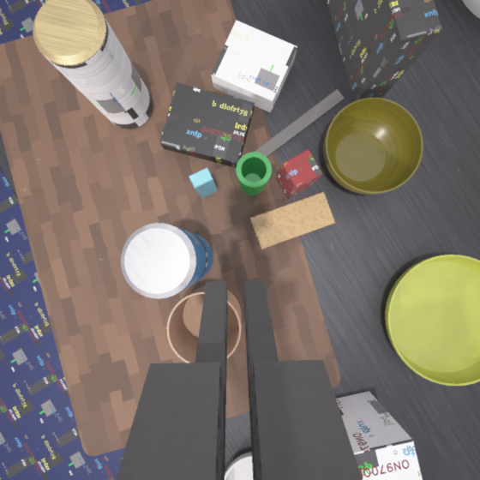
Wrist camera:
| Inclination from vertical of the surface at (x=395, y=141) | 40 degrees |
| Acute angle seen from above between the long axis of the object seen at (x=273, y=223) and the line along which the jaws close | 19 degrees |
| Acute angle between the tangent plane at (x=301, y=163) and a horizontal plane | 0 degrees |
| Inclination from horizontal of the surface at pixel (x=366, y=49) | 90 degrees |
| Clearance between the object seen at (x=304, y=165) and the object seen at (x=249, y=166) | 0.9 cm |
